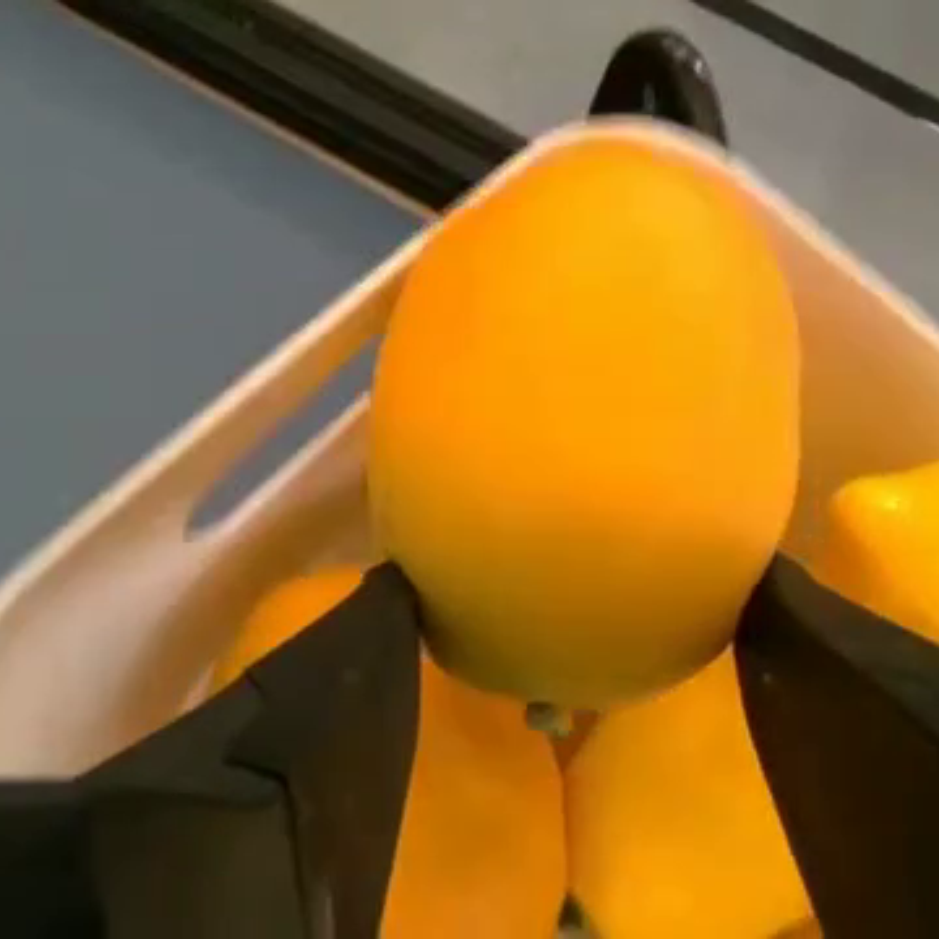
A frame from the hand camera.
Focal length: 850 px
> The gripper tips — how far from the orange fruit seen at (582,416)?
About 33mm from the orange fruit seen at (582,416).
